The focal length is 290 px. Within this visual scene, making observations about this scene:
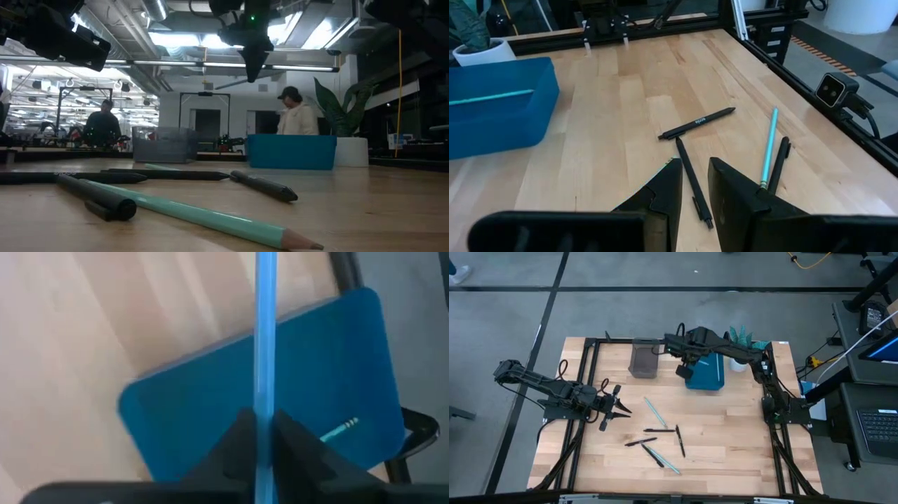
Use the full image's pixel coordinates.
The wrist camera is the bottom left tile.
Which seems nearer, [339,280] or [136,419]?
[136,419]

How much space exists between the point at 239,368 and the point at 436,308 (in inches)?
61.56

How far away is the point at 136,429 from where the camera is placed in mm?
236

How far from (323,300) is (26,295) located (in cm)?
28.4

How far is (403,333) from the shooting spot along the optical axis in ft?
4.527

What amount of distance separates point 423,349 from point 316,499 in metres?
1.710

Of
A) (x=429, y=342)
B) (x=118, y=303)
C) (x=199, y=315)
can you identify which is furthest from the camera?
(x=429, y=342)

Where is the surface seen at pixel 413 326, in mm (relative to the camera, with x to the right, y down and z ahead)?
(943, -259, 1390)

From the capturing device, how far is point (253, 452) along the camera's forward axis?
0.073 m

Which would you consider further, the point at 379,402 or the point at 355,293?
the point at 379,402

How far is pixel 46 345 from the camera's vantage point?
0.259 m

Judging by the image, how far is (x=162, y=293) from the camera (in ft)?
0.915

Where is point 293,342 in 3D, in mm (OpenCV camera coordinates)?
(78, -41, 323)

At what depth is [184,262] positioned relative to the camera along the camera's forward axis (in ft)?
0.919

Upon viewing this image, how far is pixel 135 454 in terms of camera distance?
296mm

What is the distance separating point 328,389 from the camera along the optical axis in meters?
0.346

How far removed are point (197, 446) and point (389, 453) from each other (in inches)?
8.20

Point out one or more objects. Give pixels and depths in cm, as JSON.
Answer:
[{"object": "blue bin", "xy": [309, 382], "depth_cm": 33.7}, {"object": "pale blue pencil", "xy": [263, 319], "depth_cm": 10.1}]
